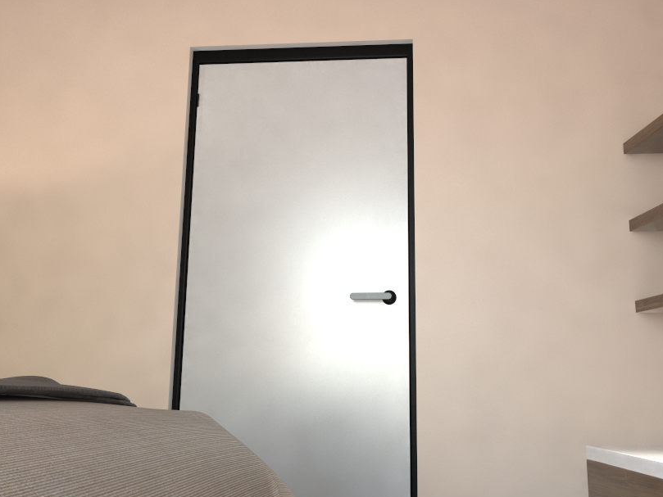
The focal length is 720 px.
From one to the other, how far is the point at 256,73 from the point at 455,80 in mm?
890

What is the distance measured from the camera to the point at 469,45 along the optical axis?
3074 millimetres

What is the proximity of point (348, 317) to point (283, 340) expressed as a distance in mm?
287

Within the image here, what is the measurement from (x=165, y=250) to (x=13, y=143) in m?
0.88

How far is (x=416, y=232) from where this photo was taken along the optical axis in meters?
2.96

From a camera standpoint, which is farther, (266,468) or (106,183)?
(106,183)

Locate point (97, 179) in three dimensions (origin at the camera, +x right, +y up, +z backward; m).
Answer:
(-1.01, 0.30, -3.20)

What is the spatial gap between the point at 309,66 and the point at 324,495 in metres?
1.82

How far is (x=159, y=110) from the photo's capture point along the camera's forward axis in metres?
3.22

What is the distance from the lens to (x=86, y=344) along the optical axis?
307 centimetres

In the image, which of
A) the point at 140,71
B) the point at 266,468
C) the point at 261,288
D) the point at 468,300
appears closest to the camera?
the point at 266,468

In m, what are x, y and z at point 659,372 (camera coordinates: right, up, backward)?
(1.26, -0.48, -2.72)

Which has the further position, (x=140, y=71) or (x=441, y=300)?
(x=140, y=71)

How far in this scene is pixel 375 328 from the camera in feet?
9.71

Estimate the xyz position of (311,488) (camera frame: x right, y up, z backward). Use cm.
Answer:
(-8, -95, -288)

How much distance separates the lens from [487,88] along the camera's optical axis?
3027 mm

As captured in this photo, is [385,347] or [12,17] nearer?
[385,347]

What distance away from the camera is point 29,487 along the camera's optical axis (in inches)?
23.1

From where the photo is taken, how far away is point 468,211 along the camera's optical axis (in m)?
2.94

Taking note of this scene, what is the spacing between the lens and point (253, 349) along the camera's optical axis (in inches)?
119

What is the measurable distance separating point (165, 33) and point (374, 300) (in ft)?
5.04

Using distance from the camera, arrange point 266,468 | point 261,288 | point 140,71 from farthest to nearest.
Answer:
point 140,71 > point 261,288 > point 266,468

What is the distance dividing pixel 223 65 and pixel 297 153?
55cm
